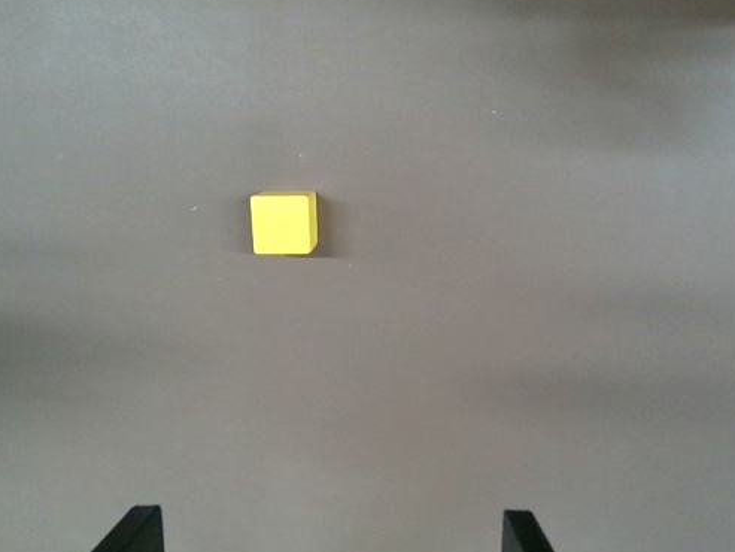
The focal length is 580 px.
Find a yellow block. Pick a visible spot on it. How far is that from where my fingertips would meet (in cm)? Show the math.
Where the fingertips would meet: pixel (338, 524), depth ≈ 16.4 cm
Yellow block: pixel (281, 215), depth ≈ 48.8 cm
Forward = object depth - fingertip depth = 48.8 - 16.4 = 32.4 cm
Right of the fingertips ≈ -7.0 cm
Down from the fingertips ≈ -14.3 cm
Distance = √(forward² + right² + down²) = √(32.4² + (-7.0)² + (-14.3)²) = 36.1 cm
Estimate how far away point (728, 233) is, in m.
0.519
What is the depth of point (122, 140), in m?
0.523
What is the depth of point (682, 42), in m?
0.475
